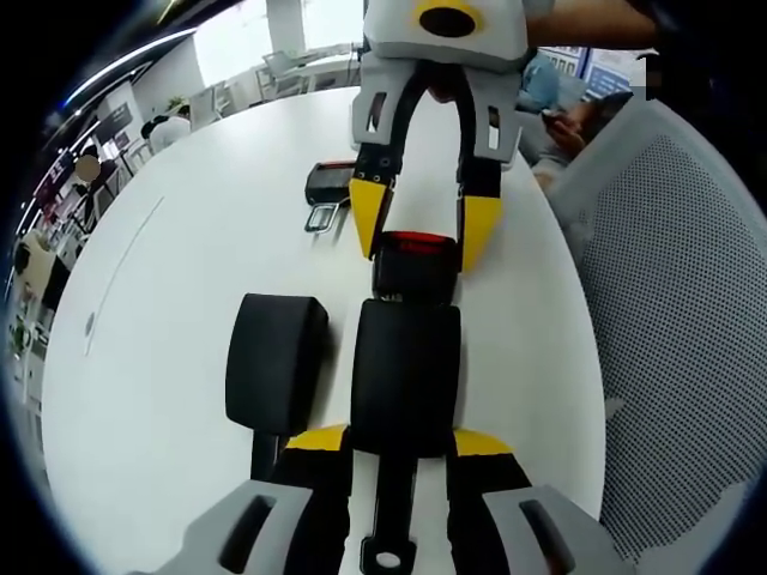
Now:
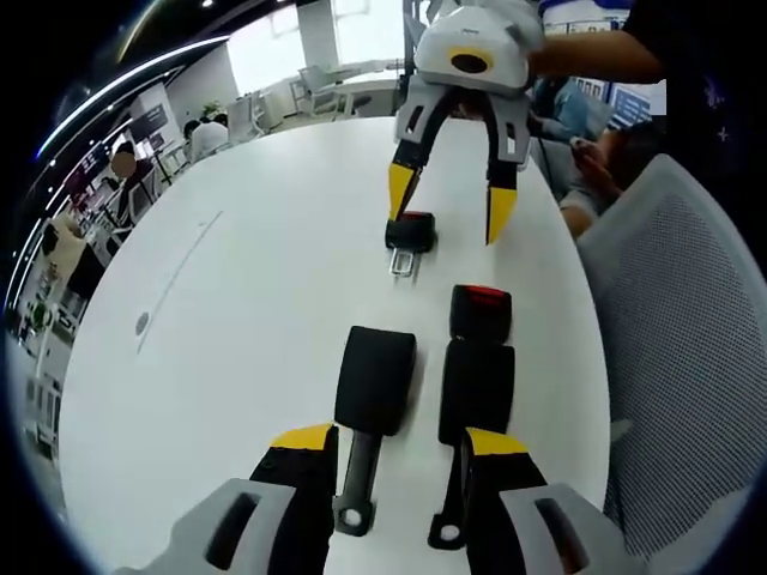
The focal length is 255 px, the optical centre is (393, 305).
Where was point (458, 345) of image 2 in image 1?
[378, 305]
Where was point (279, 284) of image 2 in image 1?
[198, 259]
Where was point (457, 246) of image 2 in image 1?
hidden
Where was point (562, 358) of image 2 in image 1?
[535, 325]
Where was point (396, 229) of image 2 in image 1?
[315, 181]
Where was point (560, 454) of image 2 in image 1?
[539, 455]
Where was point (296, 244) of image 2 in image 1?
[220, 216]
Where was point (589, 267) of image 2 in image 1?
[562, 218]
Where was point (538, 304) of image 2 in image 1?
[498, 257]
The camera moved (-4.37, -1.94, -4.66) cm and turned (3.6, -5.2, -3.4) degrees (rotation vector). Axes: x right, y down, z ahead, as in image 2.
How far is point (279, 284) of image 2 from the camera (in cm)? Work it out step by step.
In image 1: (198, 259)
Lens distortion: too large to triangulate
Depth ≈ 25.2 cm
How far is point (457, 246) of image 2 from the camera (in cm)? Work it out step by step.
In image 1: hidden, so can't triangulate
Depth ≈ 26.3 cm
